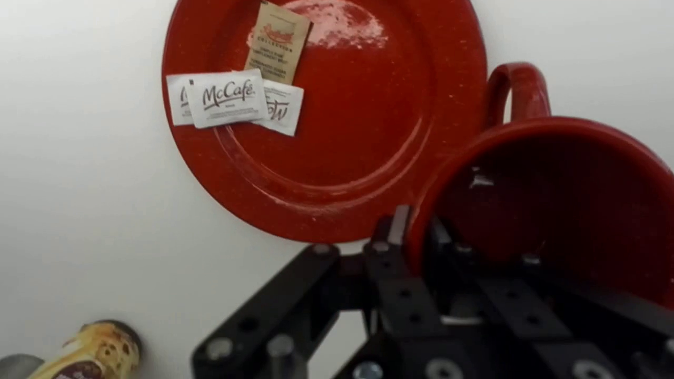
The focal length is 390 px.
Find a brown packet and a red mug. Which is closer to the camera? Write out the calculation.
Brown packet: pixel (281, 27), depth ≈ 31.1 cm
Red mug: pixel (553, 190), depth ≈ 18.7 cm
Depths: 18.7 < 31.1
Closer to the camera: red mug
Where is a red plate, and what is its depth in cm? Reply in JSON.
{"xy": [392, 74], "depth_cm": 31.2}
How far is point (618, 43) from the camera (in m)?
0.288
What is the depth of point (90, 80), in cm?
35.1
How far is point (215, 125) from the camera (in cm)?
34.3
